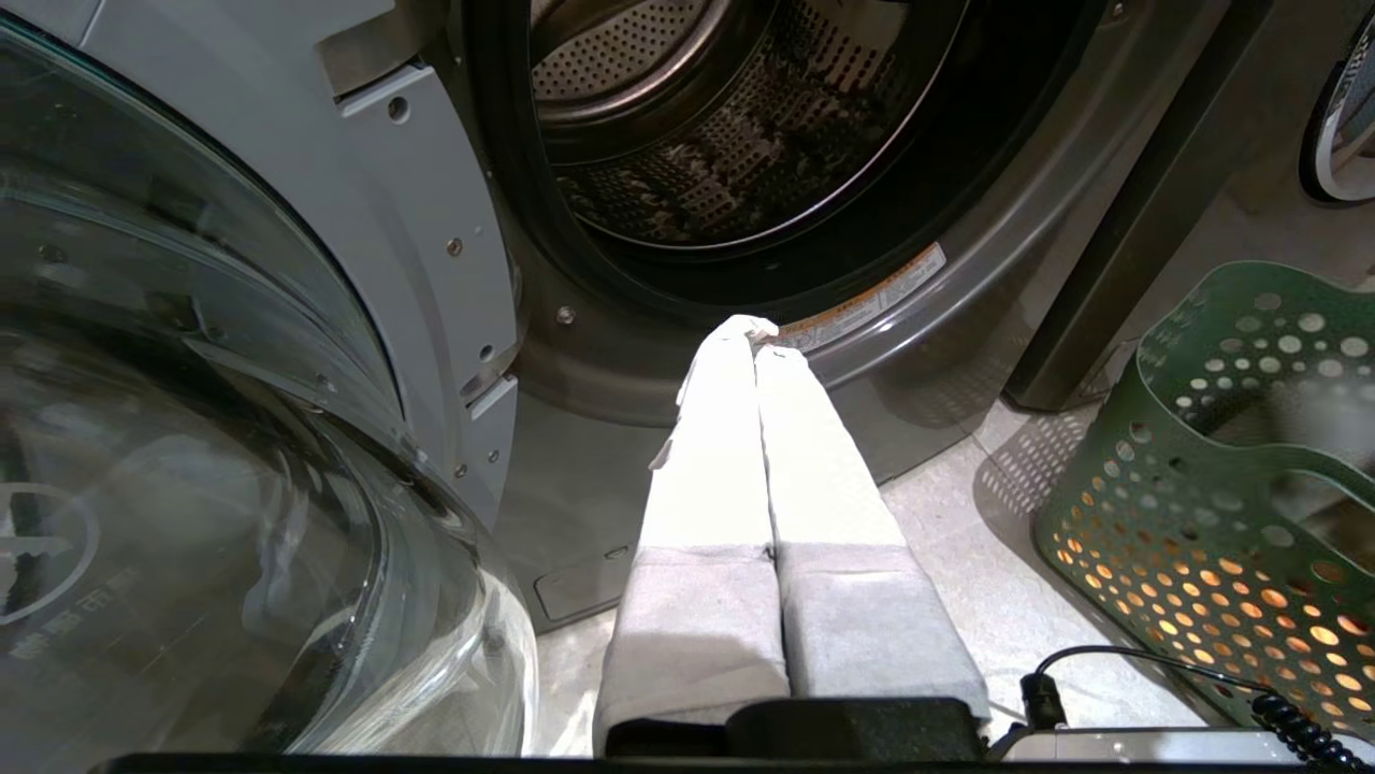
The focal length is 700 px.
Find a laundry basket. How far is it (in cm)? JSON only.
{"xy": [1205, 525], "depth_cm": 60.9}
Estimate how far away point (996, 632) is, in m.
0.783
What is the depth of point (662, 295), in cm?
51.0
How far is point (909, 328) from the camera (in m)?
0.635
